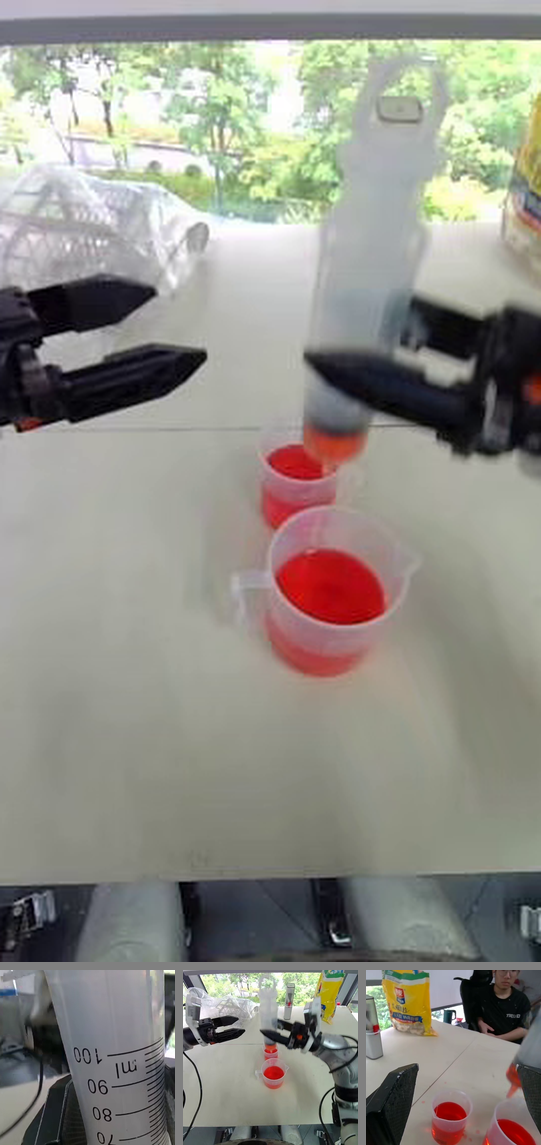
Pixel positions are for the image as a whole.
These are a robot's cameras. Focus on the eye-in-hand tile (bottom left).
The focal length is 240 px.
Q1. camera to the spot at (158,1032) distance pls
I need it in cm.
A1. 7.2 cm.

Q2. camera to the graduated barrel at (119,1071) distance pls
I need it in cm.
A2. 7.0 cm.

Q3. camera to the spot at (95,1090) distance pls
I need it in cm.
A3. 7.3 cm.

